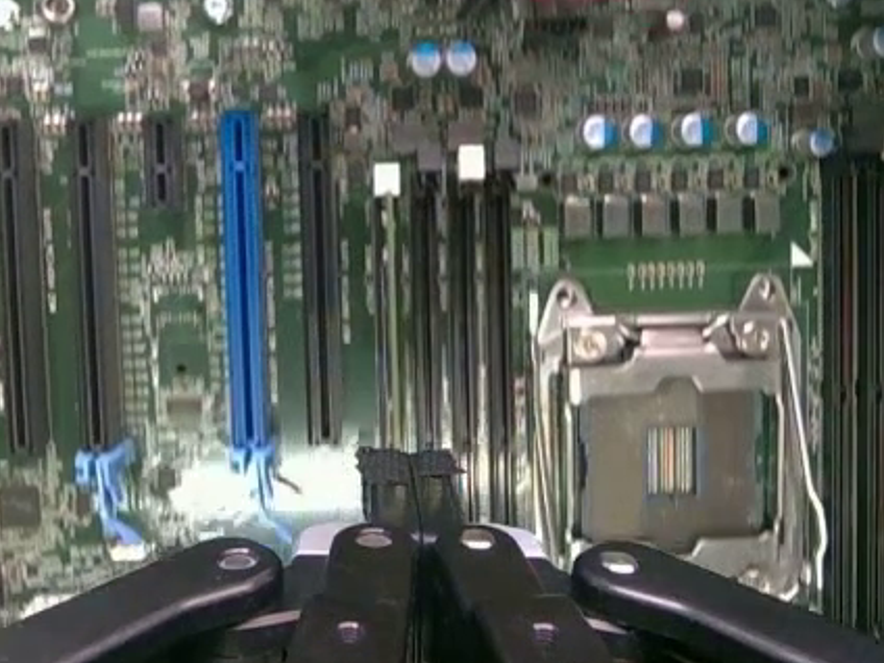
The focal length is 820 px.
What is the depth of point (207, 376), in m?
0.229
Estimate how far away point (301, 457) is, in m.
0.229
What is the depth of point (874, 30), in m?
0.223
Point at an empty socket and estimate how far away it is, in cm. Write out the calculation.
Location: (672, 430)
Endpoints: (549, 441), (803, 433)
Size in pixels = √((803 - 549)² + (441 - 433)²) = 254 px
Real size ≈ 7.3 cm
Distance = focal length · real size / size in pixels = 820 · 7.3 / 254 = 23.6 cm
